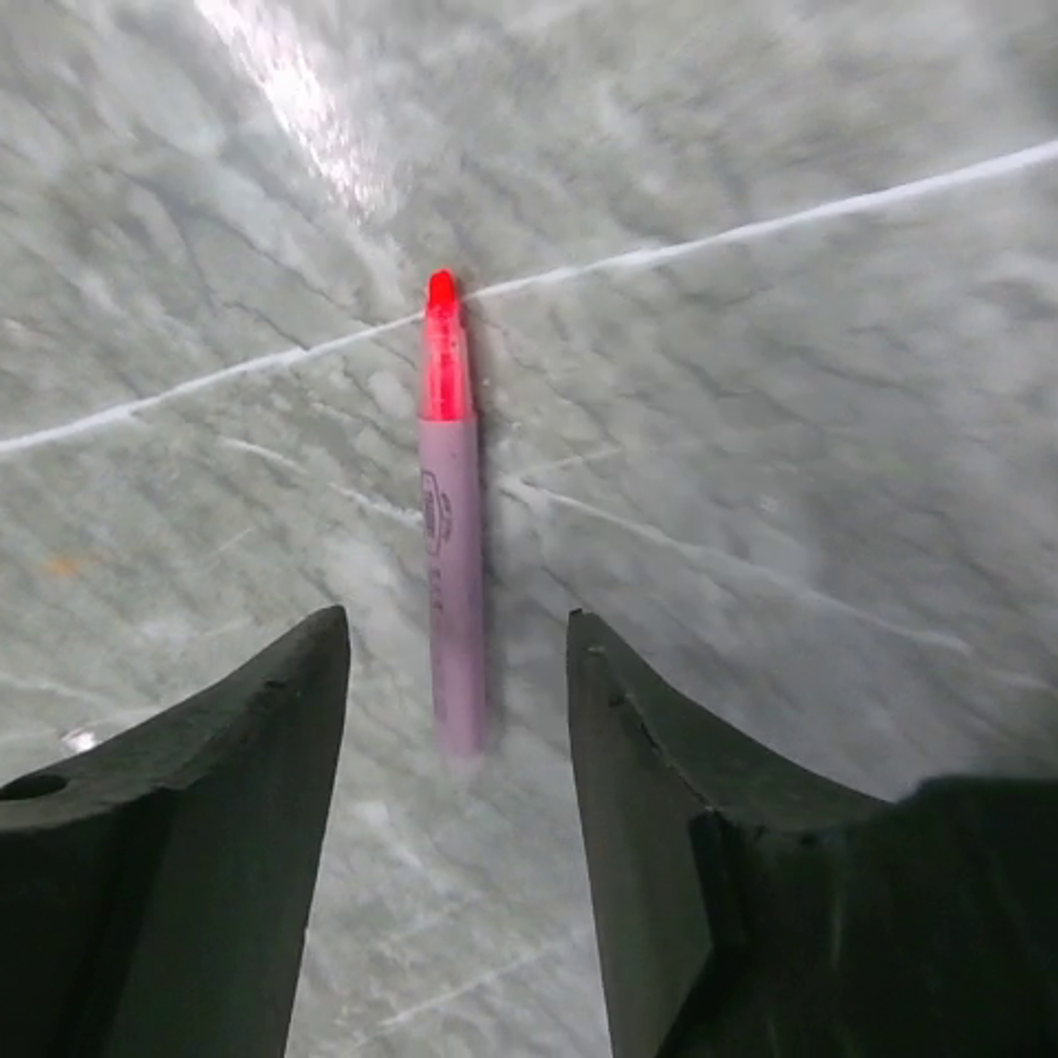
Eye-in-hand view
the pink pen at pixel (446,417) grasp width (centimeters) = 1.1
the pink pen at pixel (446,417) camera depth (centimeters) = 15.7
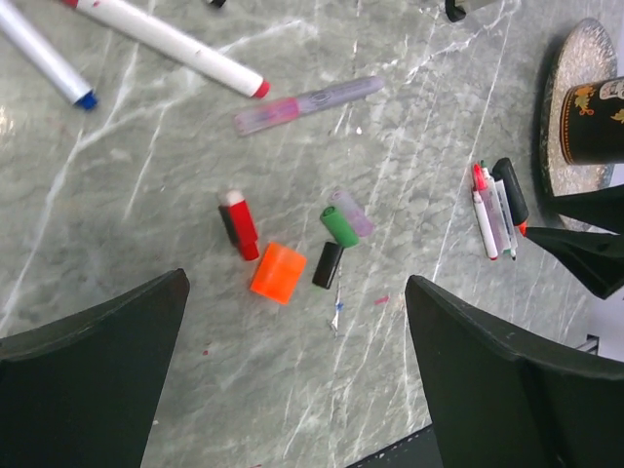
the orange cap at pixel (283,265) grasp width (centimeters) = 2.5
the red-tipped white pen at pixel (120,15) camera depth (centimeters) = 16.5
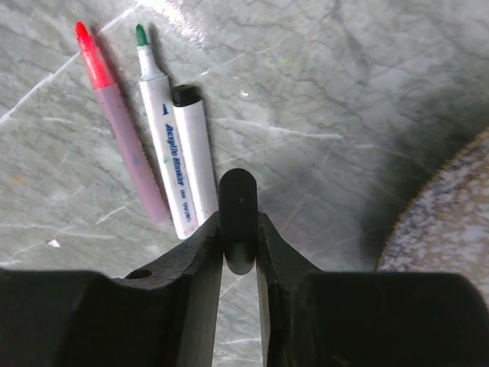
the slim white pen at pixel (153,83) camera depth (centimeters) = 12.6
